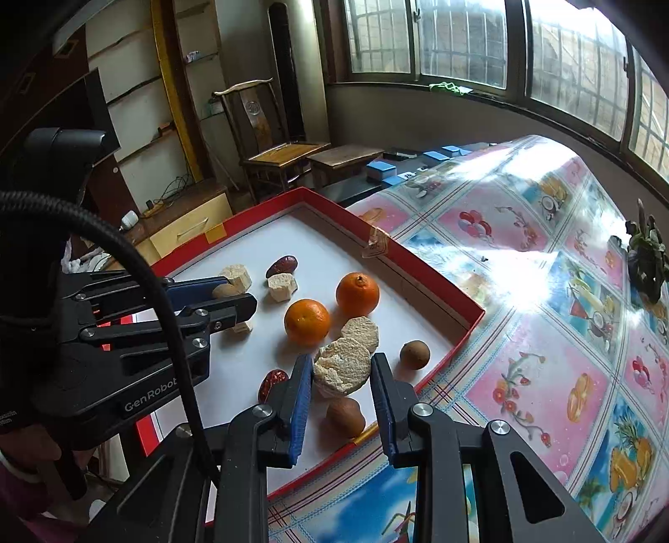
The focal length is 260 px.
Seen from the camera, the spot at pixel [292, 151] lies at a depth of 1351 millimeters.
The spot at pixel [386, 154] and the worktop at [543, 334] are 1239 millimeters apart.
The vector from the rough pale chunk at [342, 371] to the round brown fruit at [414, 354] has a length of 73 millimeters.
